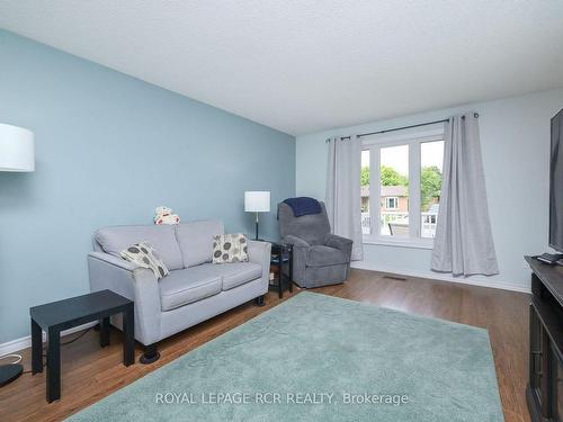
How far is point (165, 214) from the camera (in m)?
2.83
